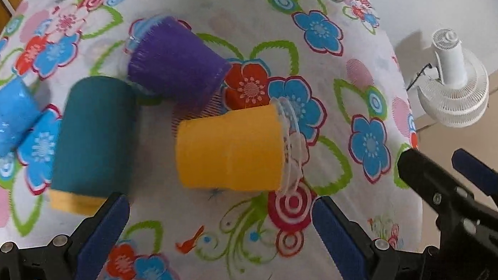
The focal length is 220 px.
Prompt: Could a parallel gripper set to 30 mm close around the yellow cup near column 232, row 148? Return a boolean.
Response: false

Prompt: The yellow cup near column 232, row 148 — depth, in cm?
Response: Its depth is about 14.2 cm.

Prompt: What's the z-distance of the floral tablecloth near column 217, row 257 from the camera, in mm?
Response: About 171 mm.

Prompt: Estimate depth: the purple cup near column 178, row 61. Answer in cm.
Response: I'd say 15.9 cm.

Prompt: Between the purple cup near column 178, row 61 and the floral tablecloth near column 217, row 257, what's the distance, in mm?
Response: The distance is about 168 mm.

